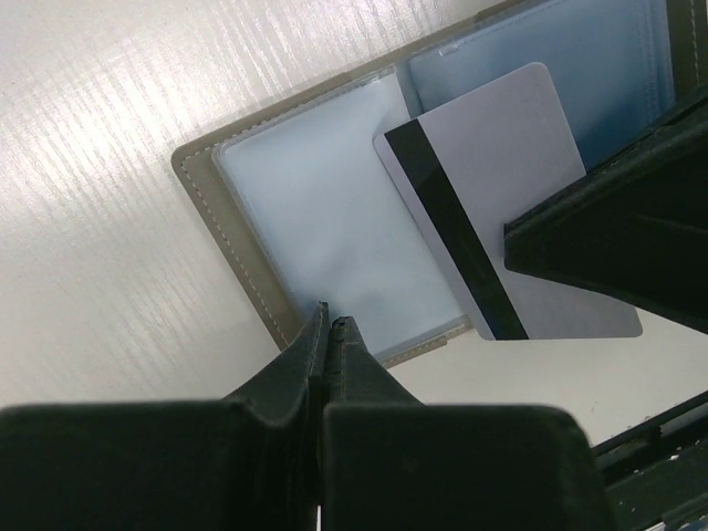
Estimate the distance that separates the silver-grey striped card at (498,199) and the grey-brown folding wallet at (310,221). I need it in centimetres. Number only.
6.0
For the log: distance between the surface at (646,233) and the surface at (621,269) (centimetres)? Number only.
1.2
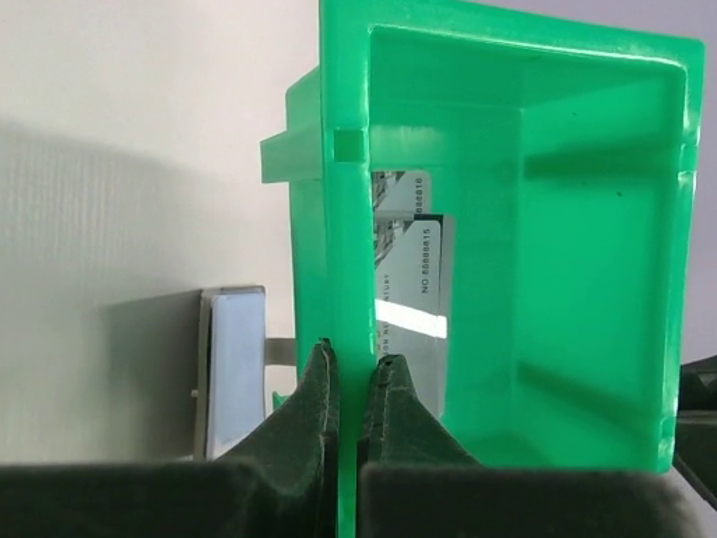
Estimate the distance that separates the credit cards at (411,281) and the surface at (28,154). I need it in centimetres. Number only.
15.8
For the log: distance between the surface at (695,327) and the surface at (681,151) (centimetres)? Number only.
69.6
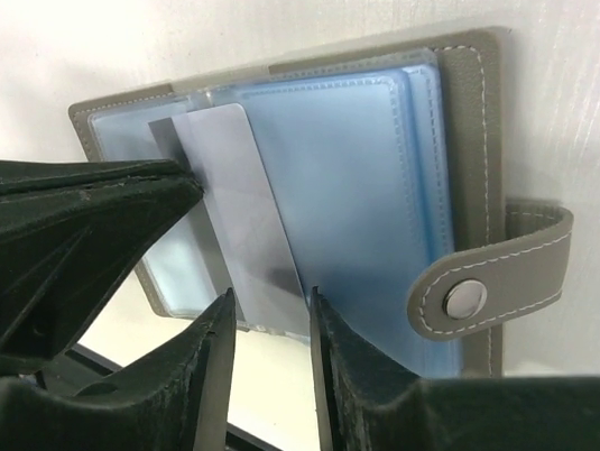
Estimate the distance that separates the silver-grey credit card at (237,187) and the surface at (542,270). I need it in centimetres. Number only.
9.2
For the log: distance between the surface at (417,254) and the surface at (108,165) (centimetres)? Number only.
9.9
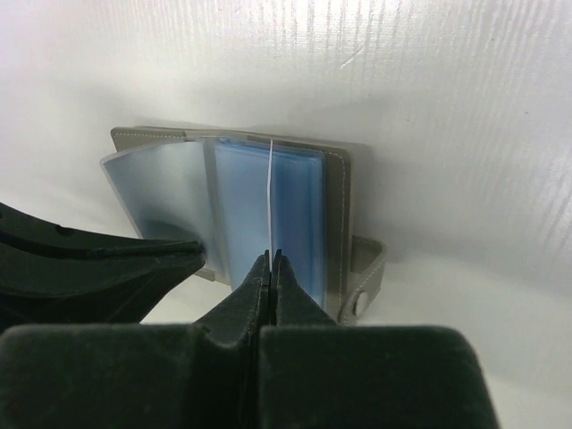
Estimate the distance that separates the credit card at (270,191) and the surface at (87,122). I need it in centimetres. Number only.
16.4
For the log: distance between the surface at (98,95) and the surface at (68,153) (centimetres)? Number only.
7.2
